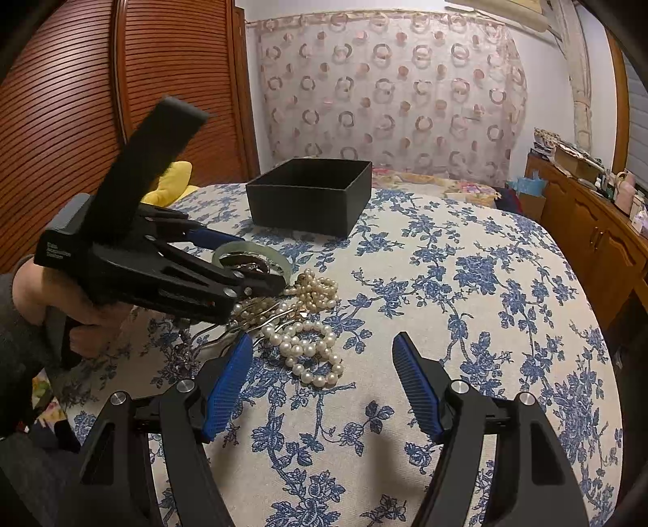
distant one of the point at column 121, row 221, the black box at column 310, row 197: black box at column 310, row 197
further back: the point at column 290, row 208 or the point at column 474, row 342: point at column 290, row 208
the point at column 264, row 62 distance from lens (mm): 1618
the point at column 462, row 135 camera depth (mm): 1559
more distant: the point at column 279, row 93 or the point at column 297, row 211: point at column 279, row 93
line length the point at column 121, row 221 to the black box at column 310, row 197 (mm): 195
